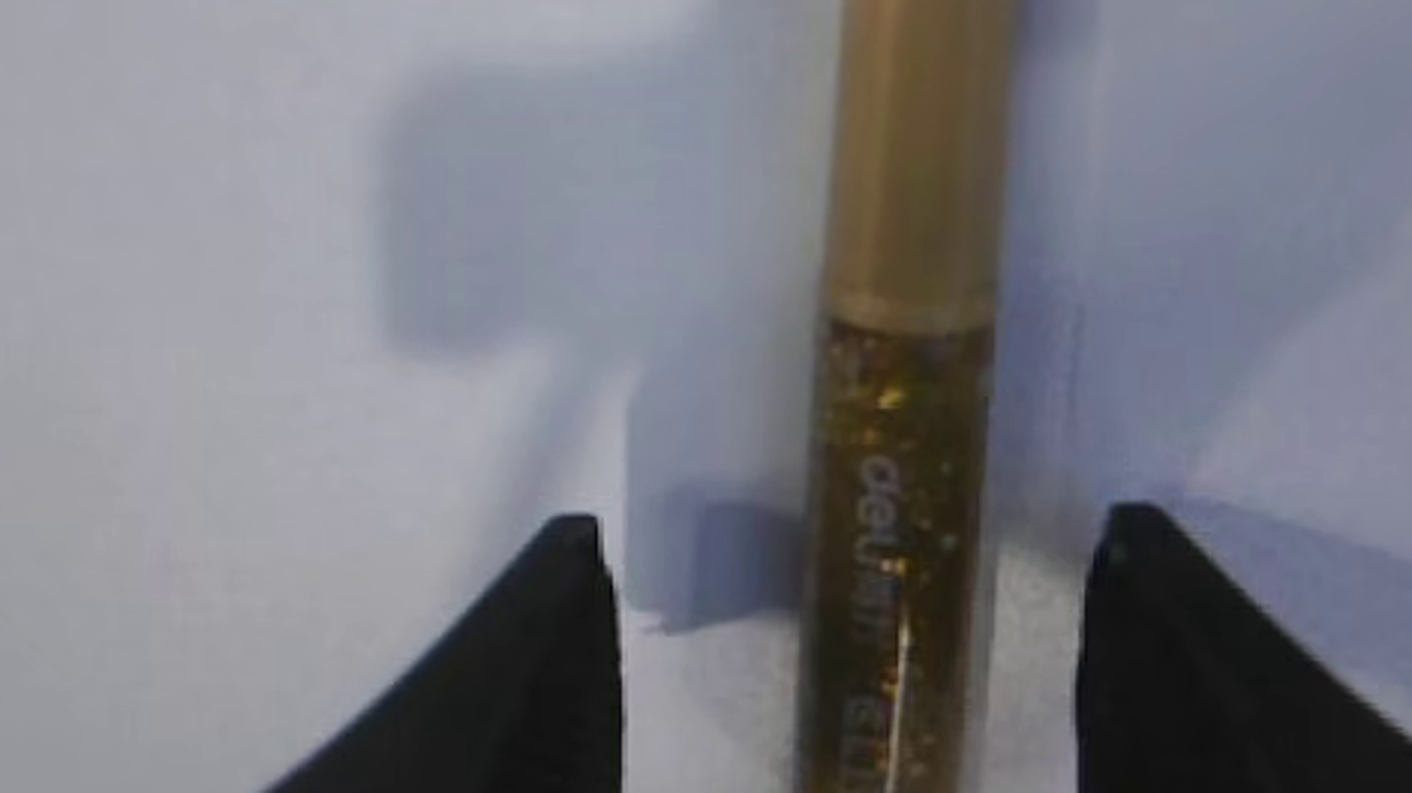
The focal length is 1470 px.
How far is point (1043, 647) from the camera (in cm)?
13.1
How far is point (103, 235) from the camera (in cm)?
13.6
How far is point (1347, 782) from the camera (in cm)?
7.9
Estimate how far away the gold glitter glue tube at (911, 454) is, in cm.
11.2
